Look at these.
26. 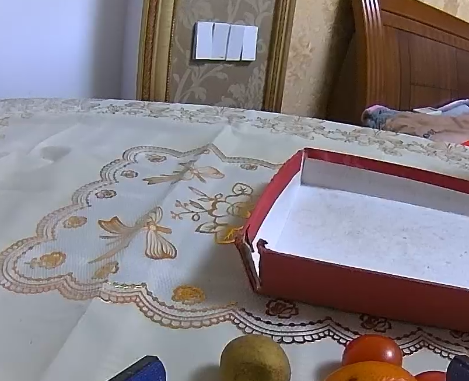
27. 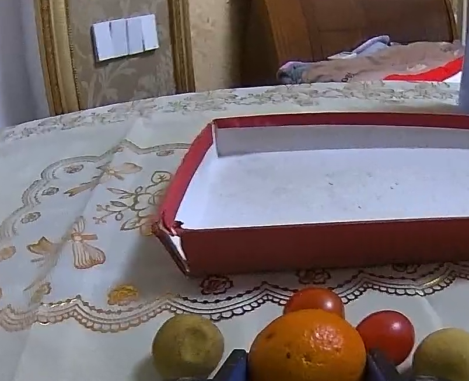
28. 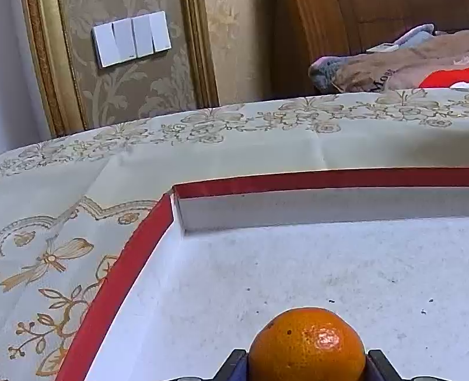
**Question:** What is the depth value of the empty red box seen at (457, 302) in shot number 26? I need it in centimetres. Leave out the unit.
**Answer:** 20.1

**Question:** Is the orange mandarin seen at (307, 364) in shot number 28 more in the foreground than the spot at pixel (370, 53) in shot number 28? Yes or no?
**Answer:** yes

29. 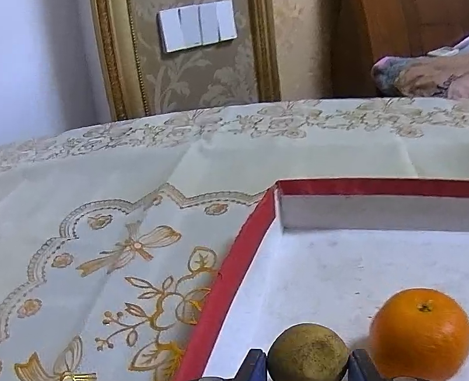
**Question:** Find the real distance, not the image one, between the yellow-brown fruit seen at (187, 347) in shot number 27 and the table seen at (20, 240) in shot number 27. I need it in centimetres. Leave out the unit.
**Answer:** 20.1

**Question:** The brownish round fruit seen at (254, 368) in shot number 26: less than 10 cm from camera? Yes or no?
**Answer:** no

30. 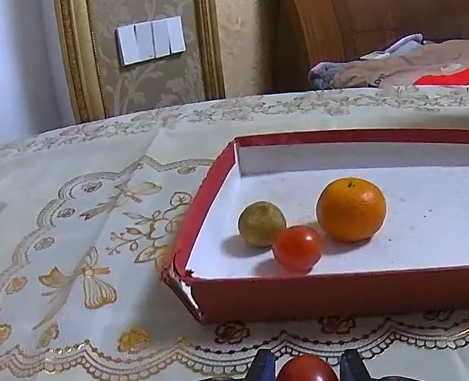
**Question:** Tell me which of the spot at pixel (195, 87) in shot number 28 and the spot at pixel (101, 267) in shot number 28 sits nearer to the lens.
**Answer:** spot at pixel (101, 267) in shot number 28

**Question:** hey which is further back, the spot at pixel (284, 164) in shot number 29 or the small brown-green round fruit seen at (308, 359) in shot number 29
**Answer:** spot at pixel (284, 164) in shot number 29

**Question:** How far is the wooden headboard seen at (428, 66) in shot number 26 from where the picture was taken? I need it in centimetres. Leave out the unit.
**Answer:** 140.9

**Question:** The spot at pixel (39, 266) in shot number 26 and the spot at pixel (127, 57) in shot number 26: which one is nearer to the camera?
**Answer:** spot at pixel (39, 266) in shot number 26

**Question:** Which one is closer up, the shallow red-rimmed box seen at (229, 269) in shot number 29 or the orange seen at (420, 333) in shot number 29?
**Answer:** orange

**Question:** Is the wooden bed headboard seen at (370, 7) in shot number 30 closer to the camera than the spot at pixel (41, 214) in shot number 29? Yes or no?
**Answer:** no

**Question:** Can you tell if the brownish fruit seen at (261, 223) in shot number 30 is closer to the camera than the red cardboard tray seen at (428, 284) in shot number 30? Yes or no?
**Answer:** no

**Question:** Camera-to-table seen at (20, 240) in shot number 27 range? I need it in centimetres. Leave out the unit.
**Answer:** 30.0

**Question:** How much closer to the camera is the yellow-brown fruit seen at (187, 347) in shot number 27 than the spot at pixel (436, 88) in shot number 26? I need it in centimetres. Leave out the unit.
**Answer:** 129.0

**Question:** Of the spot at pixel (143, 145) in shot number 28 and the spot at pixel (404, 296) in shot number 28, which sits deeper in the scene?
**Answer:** spot at pixel (143, 145) in shot number 28

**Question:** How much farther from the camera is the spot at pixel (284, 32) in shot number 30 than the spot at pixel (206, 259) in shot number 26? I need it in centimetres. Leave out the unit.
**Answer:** 94.9

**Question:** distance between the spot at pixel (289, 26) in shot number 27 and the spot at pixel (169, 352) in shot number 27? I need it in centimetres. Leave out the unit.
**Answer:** 125.2

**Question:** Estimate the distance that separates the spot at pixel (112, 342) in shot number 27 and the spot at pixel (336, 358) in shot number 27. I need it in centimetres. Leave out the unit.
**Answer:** 11.9

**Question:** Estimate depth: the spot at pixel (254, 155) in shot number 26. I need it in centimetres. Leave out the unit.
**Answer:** 46.7

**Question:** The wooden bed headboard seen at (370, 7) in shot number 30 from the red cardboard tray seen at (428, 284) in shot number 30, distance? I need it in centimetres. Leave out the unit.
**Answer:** 144.9

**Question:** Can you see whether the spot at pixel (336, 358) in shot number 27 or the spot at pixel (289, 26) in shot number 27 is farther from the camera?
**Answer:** spot at pixel (289, 26) in shot number 27

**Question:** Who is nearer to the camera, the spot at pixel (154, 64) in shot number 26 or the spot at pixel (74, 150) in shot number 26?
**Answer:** spot at pixel (74, 150) in shot number 26

